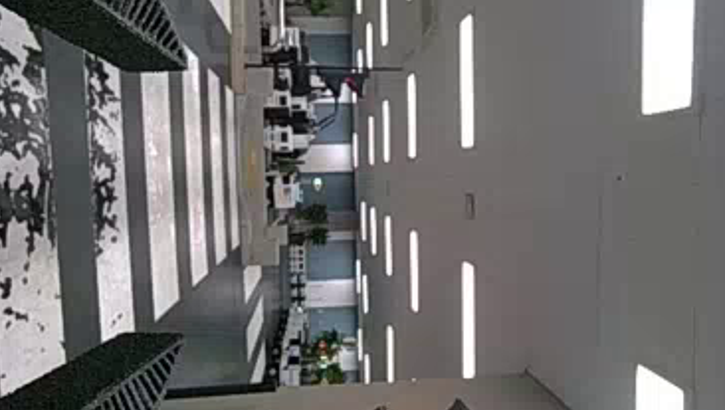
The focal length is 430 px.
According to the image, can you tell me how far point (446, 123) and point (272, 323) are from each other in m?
7.301

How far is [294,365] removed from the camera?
1061.3 centimetres

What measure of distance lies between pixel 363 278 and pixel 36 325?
502.33 inches

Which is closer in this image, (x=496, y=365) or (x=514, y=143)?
(x=514, y=143)

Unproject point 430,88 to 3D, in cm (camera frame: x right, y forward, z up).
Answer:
(90.0, 568.6, 154.6)

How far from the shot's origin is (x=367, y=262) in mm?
13475

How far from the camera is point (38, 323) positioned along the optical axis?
1774 millimetres

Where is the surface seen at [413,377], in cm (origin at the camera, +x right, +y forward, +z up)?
(86.4, 740.1, -296.2)

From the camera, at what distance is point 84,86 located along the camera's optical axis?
2186 millimetres

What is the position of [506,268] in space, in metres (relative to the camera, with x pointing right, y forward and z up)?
(1.179, 3.562, -0.522)

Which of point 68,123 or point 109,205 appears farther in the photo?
point 109,205

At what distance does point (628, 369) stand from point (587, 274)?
53.4 cm

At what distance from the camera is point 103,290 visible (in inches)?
92.64

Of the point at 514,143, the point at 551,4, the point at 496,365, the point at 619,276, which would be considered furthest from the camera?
the point at 496,365

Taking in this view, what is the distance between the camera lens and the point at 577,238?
258.2cm

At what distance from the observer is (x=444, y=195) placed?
524.0 cm

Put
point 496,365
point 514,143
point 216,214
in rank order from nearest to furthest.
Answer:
point 514,143 → point 496,365 → point 216,214

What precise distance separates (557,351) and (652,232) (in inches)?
46.83

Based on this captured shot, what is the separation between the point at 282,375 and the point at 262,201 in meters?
4.791

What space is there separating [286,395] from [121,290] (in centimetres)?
129.9

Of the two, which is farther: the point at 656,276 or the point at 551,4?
the point at 551,4

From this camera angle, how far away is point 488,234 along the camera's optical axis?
391.3cm

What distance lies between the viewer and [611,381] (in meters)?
2.315
